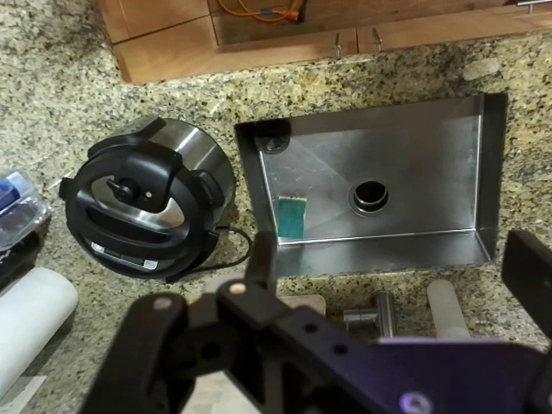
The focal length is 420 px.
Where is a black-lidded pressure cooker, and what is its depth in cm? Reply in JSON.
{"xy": [140, 201], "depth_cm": 62.8}
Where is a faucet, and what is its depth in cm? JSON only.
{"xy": [386, 313], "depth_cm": 92.2}
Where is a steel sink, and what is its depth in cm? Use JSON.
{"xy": [421, 144], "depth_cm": 98.5}
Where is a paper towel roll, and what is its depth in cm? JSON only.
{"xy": [7, 339], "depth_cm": 86.3}
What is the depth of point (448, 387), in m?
0.082
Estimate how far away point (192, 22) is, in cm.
126.8
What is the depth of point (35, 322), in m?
0.931
